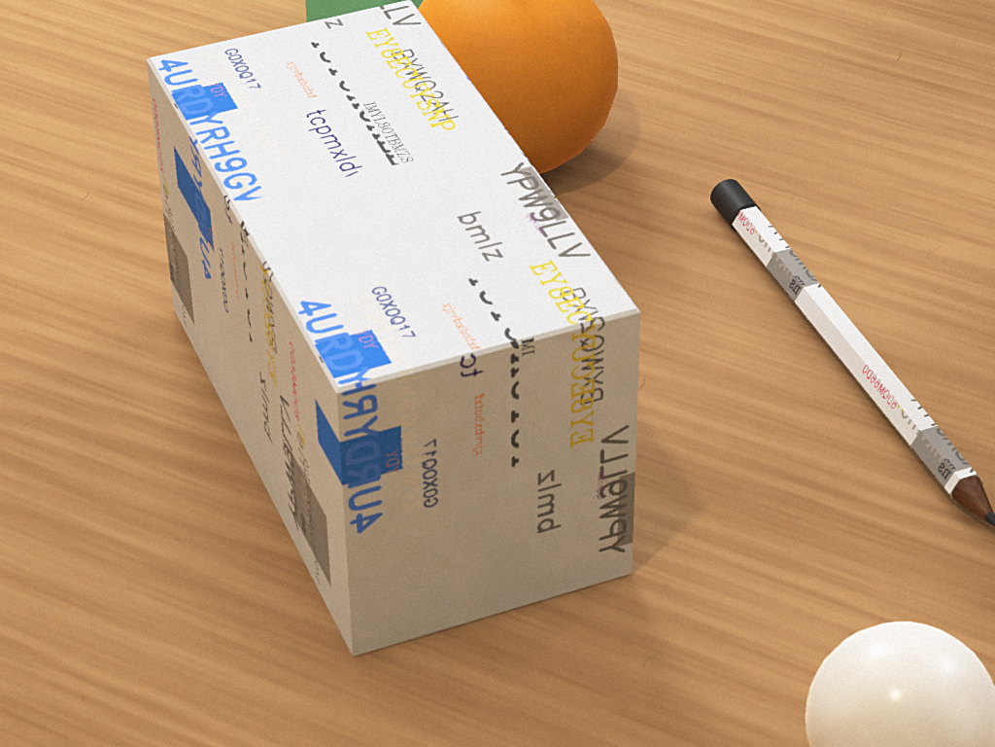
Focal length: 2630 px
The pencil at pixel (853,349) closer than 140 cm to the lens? yes
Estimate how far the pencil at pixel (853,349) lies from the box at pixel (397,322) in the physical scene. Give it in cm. That's roughly 14.9 cm.
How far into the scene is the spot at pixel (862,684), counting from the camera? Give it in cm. I'd estimate 52.8 cm.
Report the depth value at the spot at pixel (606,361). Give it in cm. It's about 56.1 cm away.
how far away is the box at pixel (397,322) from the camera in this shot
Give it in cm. 55.3 cm from the camera.
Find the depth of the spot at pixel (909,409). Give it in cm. Looks like 63.6 cm.
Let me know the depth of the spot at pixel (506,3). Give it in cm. The depth is 69.4 cm.
